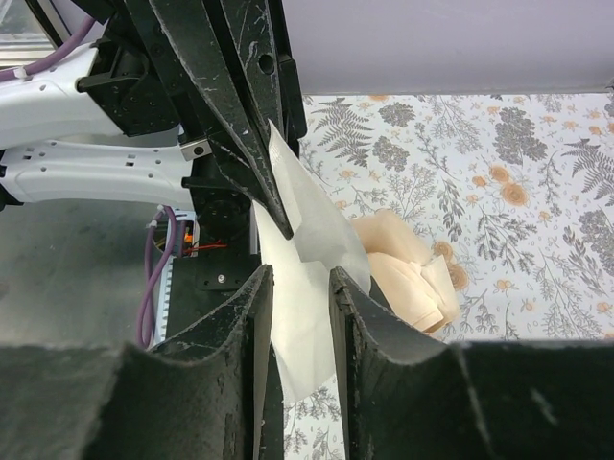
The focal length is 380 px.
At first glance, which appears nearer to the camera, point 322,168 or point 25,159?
point 25,159

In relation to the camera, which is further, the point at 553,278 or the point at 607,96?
the point at 607,96

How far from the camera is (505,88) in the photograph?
0.71m

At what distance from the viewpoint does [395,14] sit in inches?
23.65

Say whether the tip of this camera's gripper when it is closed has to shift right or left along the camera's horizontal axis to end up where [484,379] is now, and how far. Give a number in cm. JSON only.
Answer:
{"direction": "right", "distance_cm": 1.8}

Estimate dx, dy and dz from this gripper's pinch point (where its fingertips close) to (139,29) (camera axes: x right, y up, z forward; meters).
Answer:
(-0.075, 0.111, 0.023)

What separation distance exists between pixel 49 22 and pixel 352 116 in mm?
482

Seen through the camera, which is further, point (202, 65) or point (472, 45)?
point (472, 45)

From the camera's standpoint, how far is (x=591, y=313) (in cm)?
48.8

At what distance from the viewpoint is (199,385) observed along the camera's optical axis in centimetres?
4.9

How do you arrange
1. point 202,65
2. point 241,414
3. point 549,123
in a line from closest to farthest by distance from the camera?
1. point 241,414
2. point 202,65
3. point 549,123

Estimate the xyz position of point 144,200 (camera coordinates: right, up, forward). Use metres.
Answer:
(-0.181, 0.034, 0.421)

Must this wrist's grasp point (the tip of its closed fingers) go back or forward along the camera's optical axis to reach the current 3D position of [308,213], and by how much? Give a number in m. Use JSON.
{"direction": "forward", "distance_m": 0.028}

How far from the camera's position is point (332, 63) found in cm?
67.4

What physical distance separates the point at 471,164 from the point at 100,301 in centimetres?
58.0

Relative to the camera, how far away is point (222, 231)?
484 millimetres

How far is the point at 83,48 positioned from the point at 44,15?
355mm

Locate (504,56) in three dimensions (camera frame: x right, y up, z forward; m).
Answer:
(0.363, 0.320, 0.679)

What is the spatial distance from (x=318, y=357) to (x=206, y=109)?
0.474 ft

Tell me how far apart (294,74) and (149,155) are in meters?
0.25

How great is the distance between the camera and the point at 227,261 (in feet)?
1.65

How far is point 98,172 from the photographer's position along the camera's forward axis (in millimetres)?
389

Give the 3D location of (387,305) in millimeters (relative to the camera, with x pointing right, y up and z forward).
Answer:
(82, -74, 375)

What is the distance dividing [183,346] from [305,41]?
2.158ft

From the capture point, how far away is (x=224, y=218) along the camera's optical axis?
43.8 centimetres

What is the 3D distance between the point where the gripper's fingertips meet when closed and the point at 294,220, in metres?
0.04

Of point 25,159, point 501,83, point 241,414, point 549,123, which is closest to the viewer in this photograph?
point 241,414
